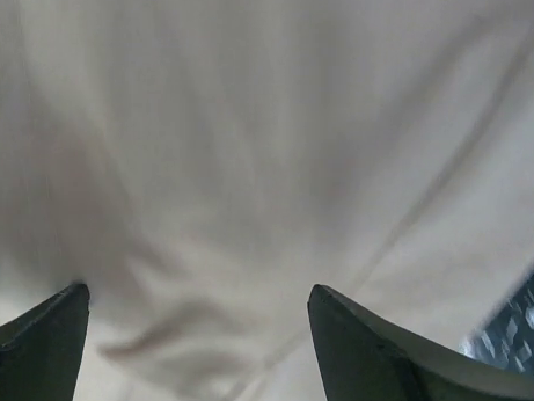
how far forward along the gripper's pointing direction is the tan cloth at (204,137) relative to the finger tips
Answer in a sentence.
The along-axis distance from the fingertips to the tan cloth works out to 4.2 cm.
